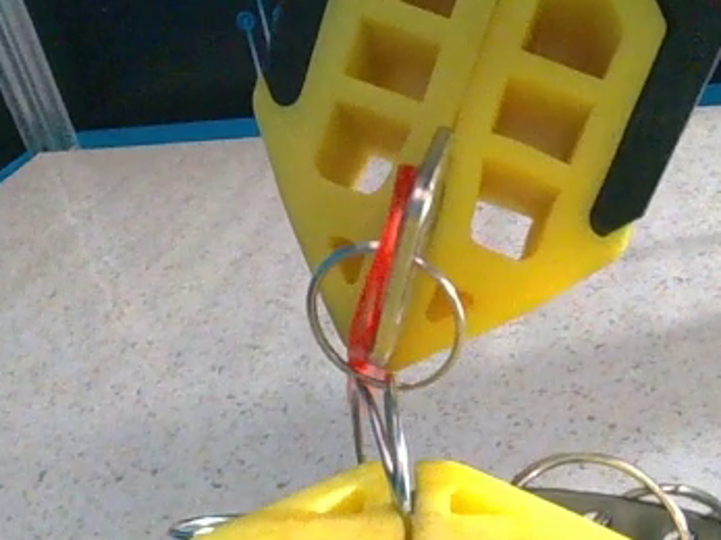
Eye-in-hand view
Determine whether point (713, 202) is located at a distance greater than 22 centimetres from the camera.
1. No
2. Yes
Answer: 2
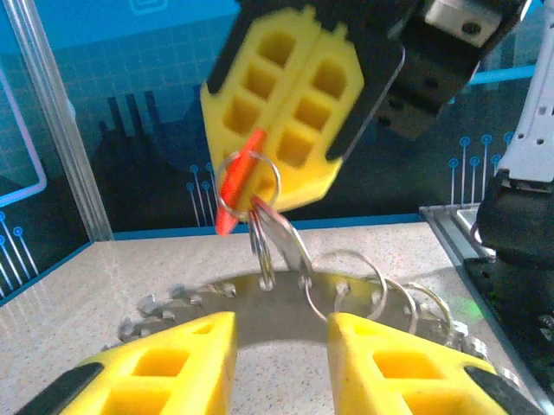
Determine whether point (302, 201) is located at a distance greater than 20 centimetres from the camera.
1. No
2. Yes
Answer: 1
